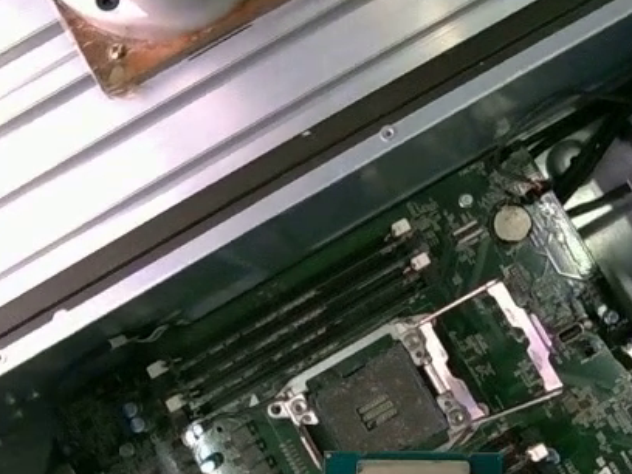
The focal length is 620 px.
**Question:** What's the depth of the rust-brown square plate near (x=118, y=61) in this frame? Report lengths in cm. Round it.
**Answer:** ~38 cm

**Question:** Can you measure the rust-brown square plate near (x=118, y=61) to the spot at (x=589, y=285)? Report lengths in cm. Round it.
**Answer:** ~30 cm

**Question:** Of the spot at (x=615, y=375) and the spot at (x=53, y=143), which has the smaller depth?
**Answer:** the spot at (x=615, y=375)

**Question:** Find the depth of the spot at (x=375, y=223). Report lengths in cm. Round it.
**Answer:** ~33 cm

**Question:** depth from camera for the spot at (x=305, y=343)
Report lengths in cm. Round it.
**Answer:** ~33 cm

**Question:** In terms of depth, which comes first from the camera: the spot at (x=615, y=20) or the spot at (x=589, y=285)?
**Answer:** the spot at (x=615, y=20)

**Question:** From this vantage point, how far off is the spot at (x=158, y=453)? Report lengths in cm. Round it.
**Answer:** ~33 cm

